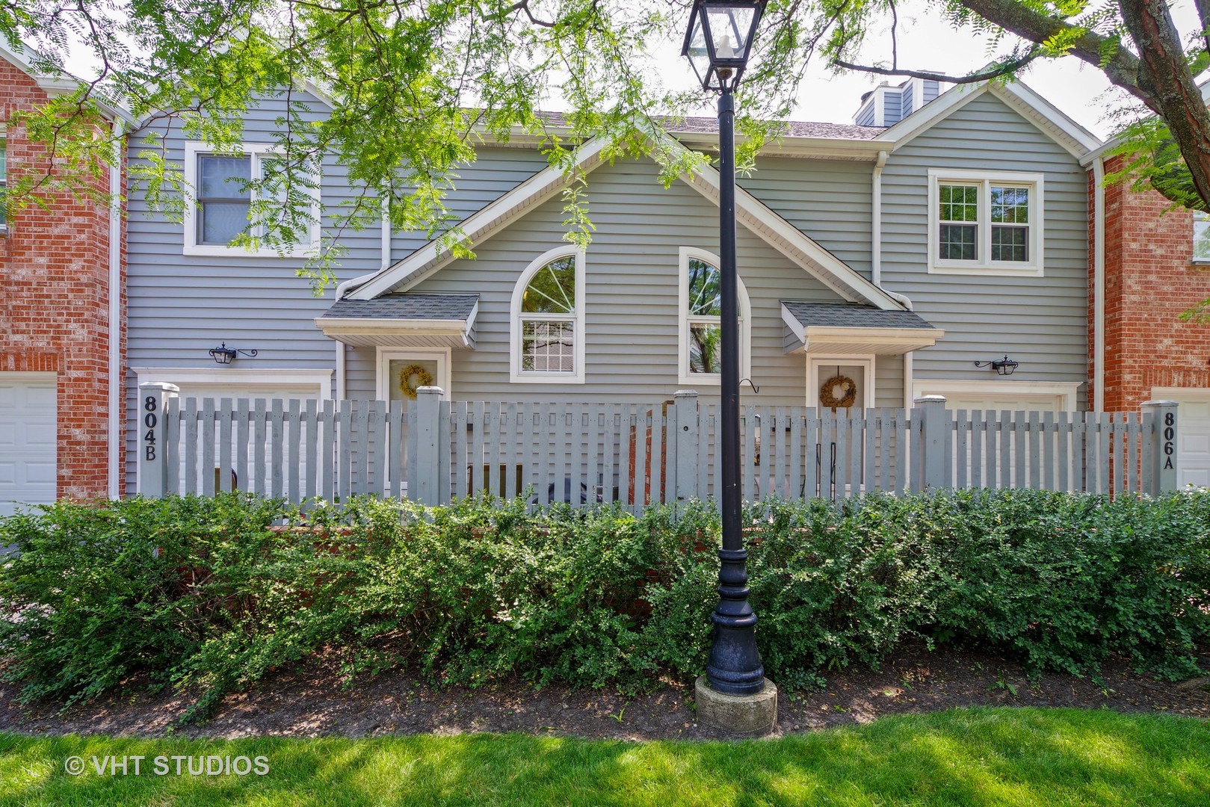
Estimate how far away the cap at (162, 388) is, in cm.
357.8
